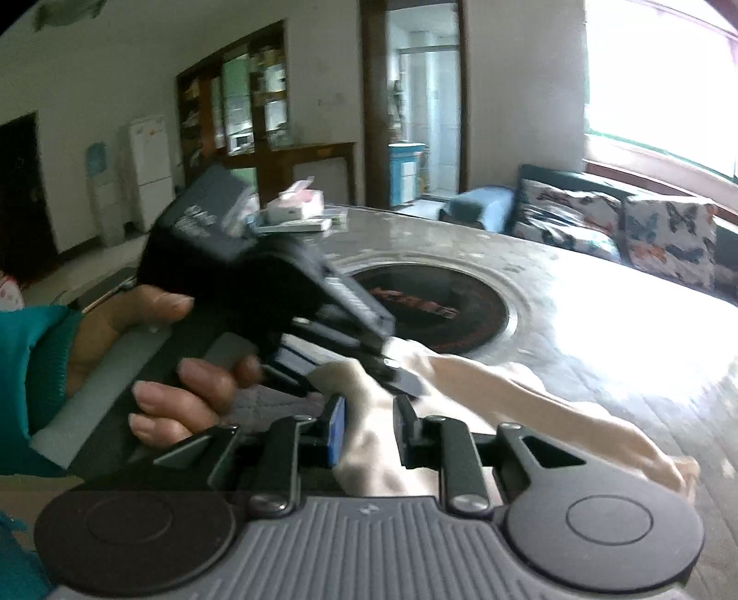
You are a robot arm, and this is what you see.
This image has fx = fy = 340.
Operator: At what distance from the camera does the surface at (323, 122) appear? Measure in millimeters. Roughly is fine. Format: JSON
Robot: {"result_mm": 2436}
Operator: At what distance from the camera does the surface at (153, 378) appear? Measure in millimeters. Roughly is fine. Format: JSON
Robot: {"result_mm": 147}
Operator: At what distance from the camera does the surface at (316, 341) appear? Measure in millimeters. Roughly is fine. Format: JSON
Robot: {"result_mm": 197}
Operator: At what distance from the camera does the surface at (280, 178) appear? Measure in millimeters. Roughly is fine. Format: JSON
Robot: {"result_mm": 2593}
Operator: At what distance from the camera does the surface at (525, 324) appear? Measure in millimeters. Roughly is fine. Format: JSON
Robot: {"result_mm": 357}
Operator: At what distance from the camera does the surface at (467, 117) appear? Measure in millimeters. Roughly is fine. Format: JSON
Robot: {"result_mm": 1875}
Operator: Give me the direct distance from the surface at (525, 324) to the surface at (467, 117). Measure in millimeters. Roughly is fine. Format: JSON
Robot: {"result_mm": 2064}
